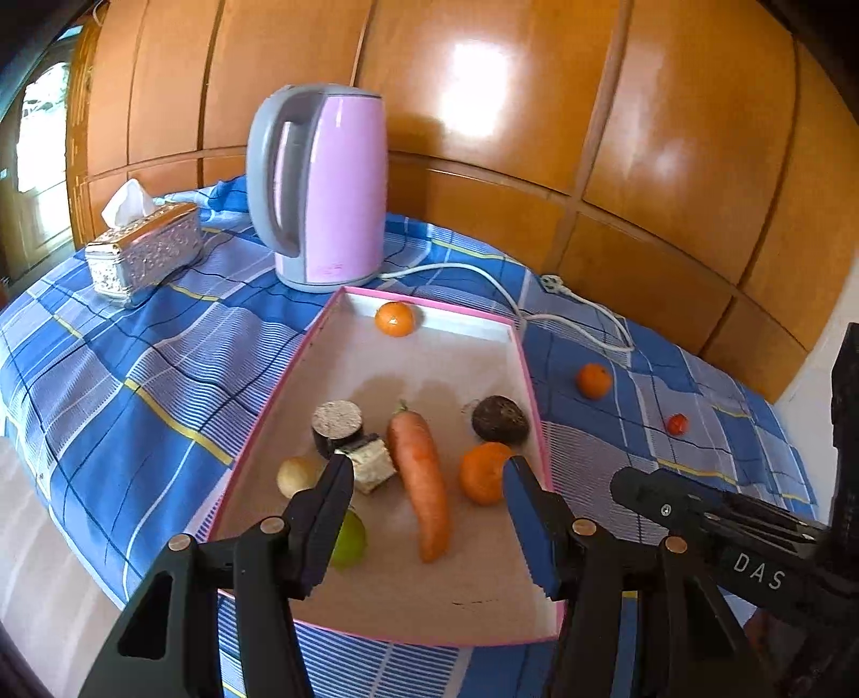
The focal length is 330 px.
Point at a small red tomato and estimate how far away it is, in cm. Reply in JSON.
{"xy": [678, 422], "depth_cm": 30.4}
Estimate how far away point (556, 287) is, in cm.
50.0
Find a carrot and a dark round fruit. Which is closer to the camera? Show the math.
Carrot: pixel (409, 442), depth ≈ 20.2 cm
Dark round fruit: pixel (496, 417), depth ≈ 23.9 cm
Comparison: 20.2 < 23.9
Closer: carrot
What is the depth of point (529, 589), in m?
0.162
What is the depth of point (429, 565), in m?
0.168
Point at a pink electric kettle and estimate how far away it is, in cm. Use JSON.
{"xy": [317, 144], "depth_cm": 25.5}
